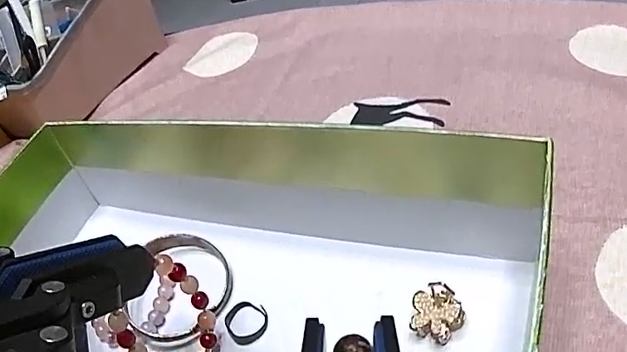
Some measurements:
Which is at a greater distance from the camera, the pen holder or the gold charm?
pen holder
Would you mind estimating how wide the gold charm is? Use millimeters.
23
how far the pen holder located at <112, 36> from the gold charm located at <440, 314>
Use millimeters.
386
